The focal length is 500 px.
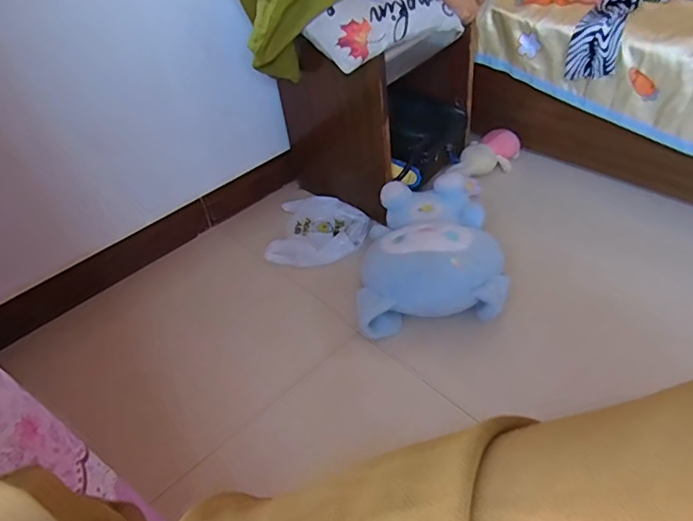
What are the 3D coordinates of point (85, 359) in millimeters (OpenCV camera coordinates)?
(-597, 225, 1151)

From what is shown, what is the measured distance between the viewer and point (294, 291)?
132.6cm

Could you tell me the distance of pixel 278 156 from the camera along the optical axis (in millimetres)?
1650

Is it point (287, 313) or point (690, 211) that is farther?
point (690, 211)

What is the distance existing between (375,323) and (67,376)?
2.253ft

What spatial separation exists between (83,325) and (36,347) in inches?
4.46

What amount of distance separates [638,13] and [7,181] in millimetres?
1699

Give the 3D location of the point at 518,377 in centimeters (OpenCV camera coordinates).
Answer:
(40.6, 27.6, 118.6)

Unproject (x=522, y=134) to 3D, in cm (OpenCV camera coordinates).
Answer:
(59.1, -42.2, 169.5)

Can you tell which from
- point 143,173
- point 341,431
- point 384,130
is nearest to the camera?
point 341,431

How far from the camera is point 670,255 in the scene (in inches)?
57.44

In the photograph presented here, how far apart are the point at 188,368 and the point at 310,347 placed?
29.4 centimetres

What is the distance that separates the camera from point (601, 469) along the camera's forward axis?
0.095 meters

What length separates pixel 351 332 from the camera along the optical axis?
1271mm

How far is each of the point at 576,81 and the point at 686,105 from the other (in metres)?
0.286

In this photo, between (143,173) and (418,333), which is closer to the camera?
(418,333)

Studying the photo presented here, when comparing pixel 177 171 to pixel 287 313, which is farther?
pixel 177 171

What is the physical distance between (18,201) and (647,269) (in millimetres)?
1715

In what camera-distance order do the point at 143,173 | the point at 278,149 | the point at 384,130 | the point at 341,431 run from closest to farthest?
the point at 341,431 < the point at 384,130 < the point at 143,173 < the point at 278,149

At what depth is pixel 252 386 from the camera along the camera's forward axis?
1.185 meters

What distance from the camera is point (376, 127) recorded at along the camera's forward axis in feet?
4.425

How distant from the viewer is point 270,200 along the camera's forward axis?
1667 millimetres

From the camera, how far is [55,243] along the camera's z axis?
1314 millimetres
